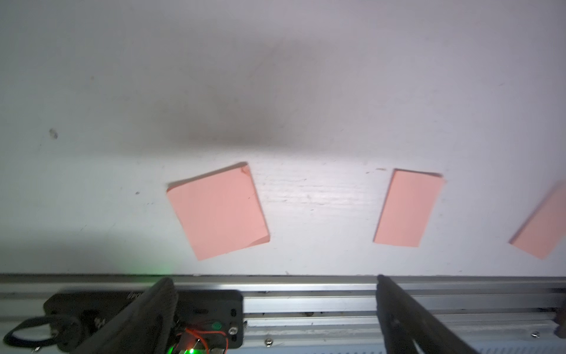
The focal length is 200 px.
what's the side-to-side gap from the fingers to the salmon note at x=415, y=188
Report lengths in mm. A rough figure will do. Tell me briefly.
Roughly 137 mm to the right.

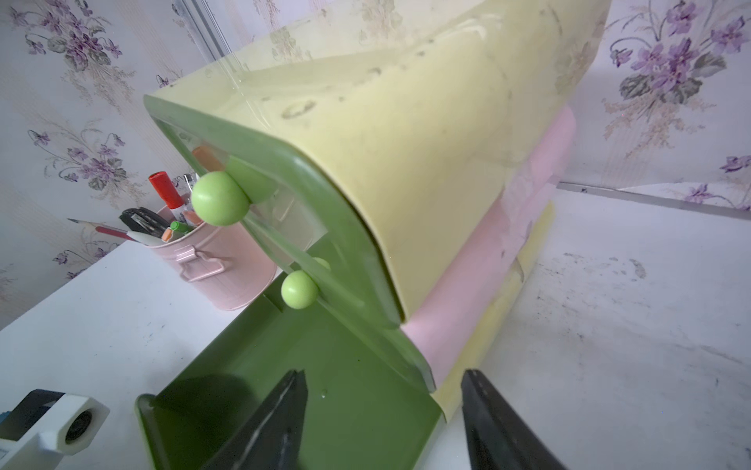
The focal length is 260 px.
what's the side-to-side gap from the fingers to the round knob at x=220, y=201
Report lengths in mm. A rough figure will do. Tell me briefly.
Roughly 70 mm to the left.

